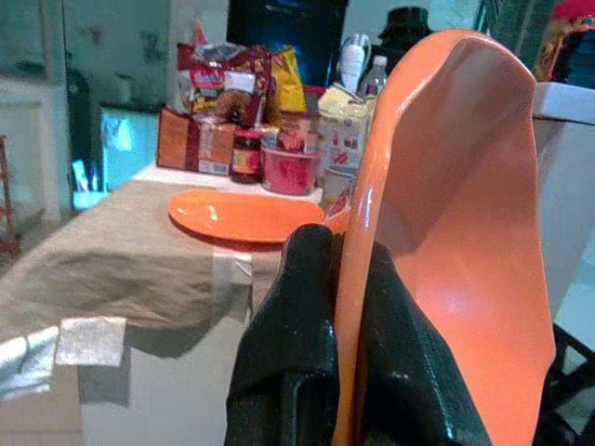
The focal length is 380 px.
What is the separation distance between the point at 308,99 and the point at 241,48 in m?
0.176

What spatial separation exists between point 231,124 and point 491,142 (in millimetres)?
689

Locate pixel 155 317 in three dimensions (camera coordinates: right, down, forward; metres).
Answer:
(-0.169, 0.109, 0.435)

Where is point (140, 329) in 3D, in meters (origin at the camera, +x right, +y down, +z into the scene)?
(-0.201, 0.132, 0.469)

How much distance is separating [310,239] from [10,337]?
44.8cm

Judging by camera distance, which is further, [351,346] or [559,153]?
[559,153]

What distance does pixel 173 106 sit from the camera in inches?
31.94

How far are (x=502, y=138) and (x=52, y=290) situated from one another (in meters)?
0.445

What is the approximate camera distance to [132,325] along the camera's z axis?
460 millimetres

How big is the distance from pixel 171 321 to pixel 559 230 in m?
0.497

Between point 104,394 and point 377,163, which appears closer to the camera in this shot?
point 377,163

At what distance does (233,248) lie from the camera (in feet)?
1.484

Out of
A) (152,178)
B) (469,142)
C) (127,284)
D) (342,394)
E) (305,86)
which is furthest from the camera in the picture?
(305,86)

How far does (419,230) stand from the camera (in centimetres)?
19.6

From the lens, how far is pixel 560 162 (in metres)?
0.451

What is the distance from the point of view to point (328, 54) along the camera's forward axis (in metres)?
0.952

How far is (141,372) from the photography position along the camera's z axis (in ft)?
1.607

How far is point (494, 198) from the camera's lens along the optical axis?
7.63 inches

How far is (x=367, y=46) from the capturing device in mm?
940

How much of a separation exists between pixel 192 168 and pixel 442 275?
69.8 centimetres

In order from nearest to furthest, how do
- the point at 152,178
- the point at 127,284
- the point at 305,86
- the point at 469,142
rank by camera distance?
the point at 469,142
the point at 127,284
the point at 152,178
the point at 305,86

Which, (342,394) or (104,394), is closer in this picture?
(342,394)

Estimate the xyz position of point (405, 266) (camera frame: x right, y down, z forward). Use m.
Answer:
(0.053, 0.022, 0.192)
